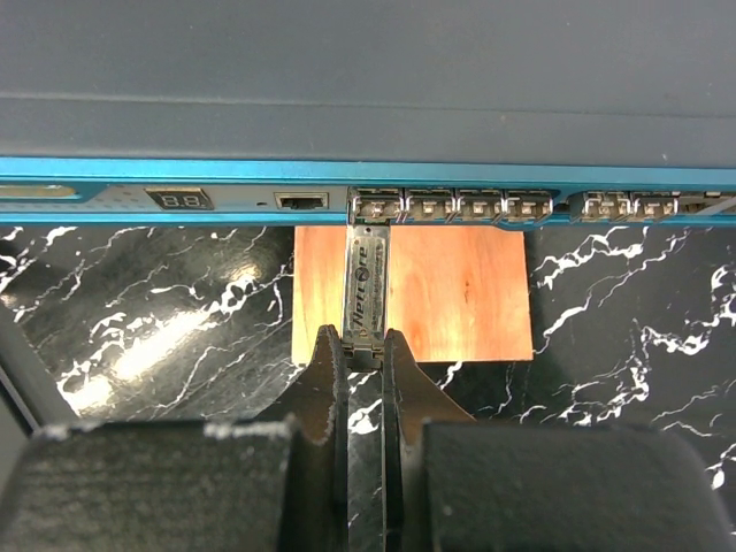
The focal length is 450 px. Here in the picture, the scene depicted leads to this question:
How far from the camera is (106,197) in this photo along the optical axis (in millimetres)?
126

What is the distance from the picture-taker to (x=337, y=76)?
0.391 ft

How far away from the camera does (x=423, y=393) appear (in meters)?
0.09

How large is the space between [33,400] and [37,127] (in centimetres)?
40.9

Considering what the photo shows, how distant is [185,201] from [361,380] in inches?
12.30

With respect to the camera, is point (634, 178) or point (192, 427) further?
point (634, 178)

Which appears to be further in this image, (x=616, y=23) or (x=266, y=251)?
(x=266, y=251)

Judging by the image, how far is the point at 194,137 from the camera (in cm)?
11.2

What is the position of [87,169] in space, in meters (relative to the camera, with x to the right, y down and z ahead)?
(-0.069, -0.027, 0.108)

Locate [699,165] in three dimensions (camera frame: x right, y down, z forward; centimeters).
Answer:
(9.1, -3.2, 12.4)

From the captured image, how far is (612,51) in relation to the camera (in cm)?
13.0

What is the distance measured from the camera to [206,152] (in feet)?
0.36

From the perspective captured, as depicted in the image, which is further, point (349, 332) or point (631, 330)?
point (631, 330)

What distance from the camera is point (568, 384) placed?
424 millimetres

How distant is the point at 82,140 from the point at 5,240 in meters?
0.44

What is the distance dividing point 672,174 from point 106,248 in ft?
1.53

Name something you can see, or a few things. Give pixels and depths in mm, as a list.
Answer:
- switch (346, 81): 119 mm
- glossy black table (138, 334): 423 mm
- plug (366, 282): 135 mm

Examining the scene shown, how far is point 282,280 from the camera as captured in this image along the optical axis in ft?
1.43
